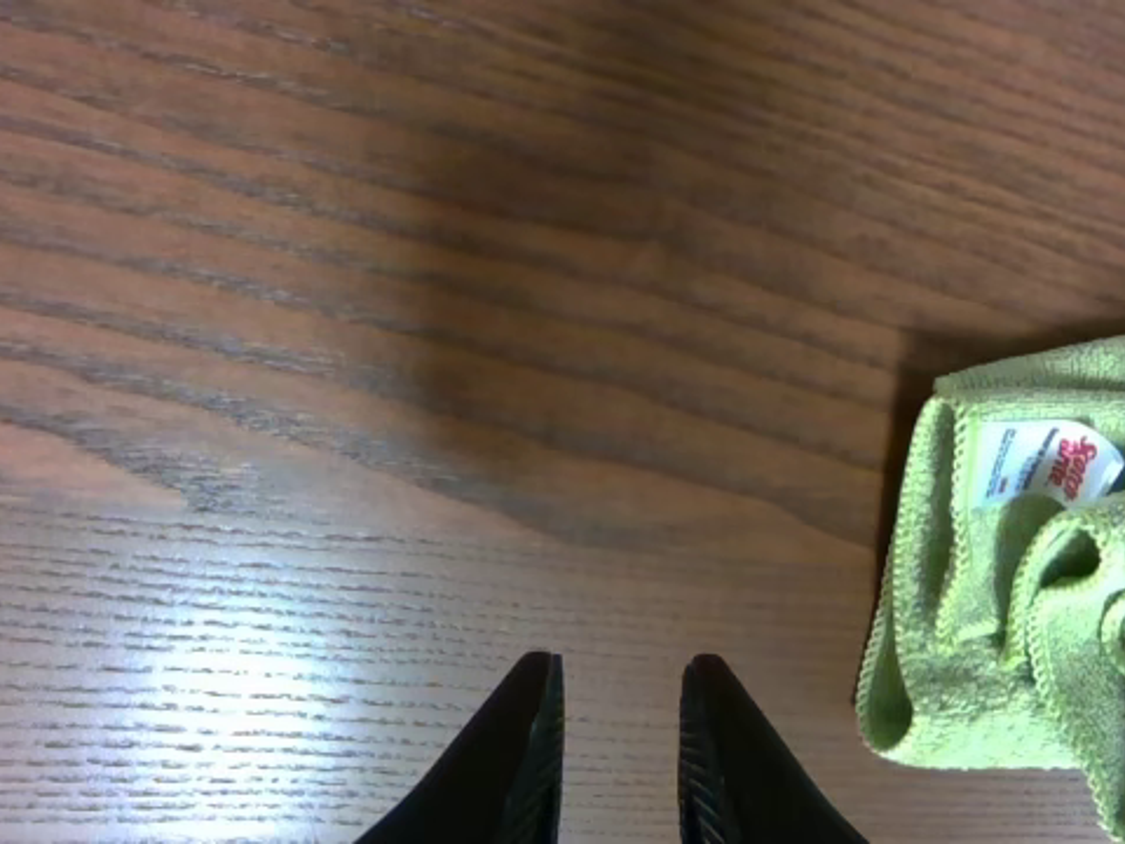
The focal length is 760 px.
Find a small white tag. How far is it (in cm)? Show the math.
Pixel: (1041, 458)
Endpoints: (973, 463), (1123, 463)
Size in the image = 1123 − 973 = 150 px
True size ≈ 3.3 cm
Depth = focal length × true size ÷ size in the image = 760 × 3.3 ÷ 150 = 16.7 cm
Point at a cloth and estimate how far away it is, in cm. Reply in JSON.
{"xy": [1119, 634], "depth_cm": 17.7}
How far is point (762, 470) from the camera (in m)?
0.184
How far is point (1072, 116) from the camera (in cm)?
19.3
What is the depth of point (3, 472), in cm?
14.6
